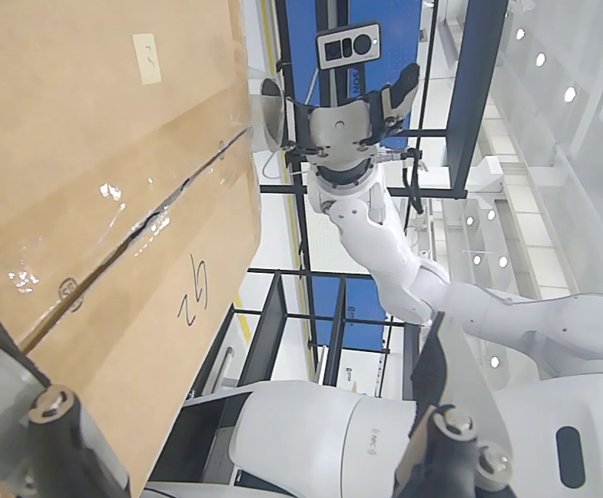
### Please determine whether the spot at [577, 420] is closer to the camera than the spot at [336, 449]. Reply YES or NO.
YES

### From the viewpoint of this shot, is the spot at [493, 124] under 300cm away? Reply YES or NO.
NO

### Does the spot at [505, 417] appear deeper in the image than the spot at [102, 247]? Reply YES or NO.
YES

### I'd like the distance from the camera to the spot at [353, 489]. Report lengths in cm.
47.0cm

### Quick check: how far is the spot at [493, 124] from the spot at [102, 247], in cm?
623.3cm

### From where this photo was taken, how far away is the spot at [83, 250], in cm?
14.0cm

